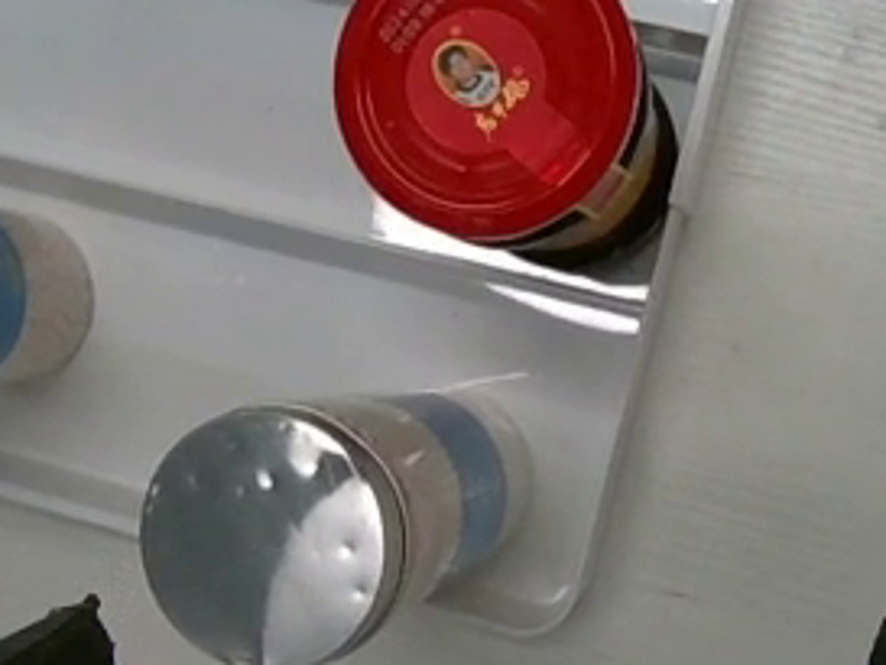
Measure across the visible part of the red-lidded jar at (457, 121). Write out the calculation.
True size ≈ 6.4 cm
Edges: (358, 163), (636, 47)
Size in pixels = √((636 − 358)² + (163 − 47)²) = 301 px
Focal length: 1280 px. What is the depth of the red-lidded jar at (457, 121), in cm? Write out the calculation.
Depth = focal length × true size / size in pixels = 1280 × 6.4 / 301 = 27.2 cm
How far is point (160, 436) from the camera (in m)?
0.435
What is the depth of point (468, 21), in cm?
26.6
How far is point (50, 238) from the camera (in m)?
0.421
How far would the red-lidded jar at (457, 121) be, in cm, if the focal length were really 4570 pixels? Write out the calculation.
Depth = focal length × true size / size in pixels = 4570 × 6.4 / 301 = 97.2 cm
